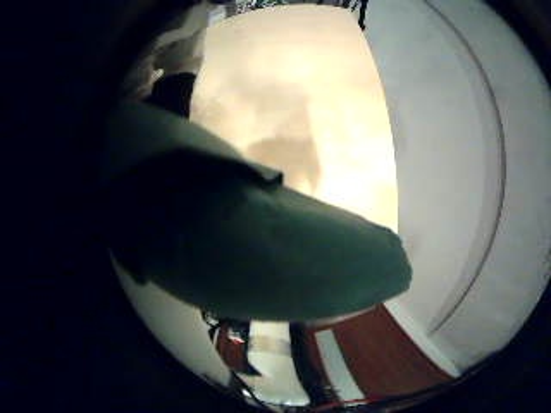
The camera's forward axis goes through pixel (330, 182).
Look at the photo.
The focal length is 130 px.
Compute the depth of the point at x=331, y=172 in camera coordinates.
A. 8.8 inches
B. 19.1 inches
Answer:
A. 8.8 inches
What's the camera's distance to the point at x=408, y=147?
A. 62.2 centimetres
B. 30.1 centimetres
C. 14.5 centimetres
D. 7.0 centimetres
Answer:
A. 62.2 centimetres
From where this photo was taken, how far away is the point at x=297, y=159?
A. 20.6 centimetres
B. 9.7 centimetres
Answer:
A. 20.6 centimetres
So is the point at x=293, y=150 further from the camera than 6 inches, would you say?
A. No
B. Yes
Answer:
B. Yes
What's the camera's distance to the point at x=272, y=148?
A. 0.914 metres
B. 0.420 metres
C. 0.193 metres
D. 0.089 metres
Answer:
C. 0.193 metres
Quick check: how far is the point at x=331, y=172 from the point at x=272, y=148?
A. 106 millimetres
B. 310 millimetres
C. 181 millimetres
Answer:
A. 106 millimetres
